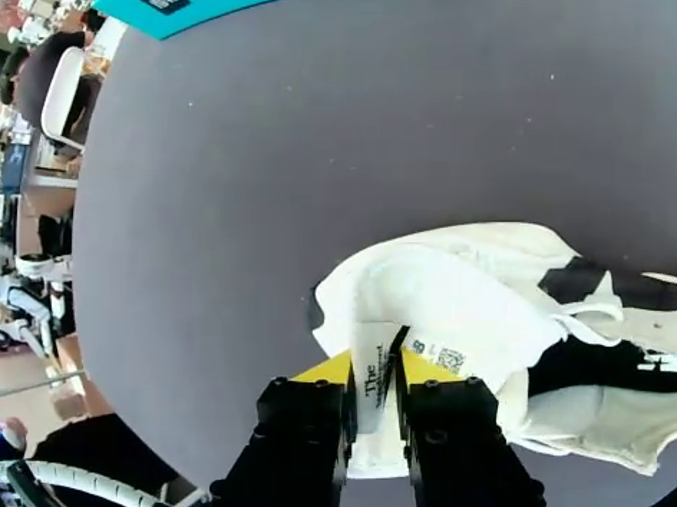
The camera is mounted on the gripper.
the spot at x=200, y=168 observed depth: 0.264 metres
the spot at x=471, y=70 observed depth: 0.167 metres
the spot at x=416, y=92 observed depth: 0.183 metres
